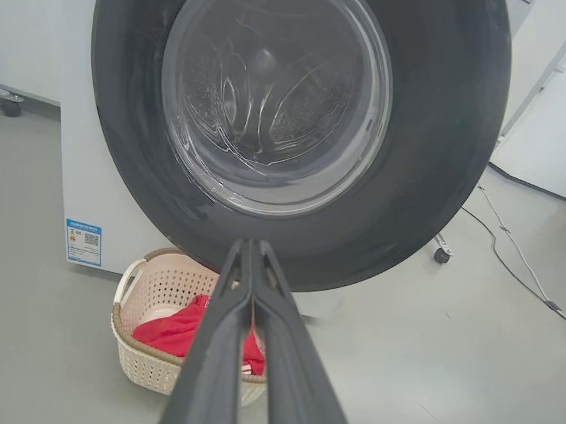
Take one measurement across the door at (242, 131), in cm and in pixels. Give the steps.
Physical span ≈ 46.4 cm
Edge pixels: (103, 131), (499, 131)
Span in pixels = 499 - 103 = 396 px
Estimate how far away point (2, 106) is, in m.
1.001
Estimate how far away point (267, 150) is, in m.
0.510
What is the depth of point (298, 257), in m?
0.414
